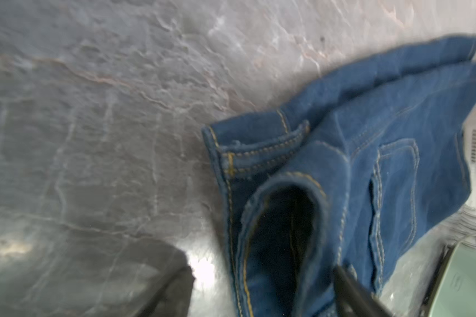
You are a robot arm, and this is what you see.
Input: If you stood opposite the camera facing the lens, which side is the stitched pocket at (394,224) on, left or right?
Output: left
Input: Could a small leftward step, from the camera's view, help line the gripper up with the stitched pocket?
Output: no
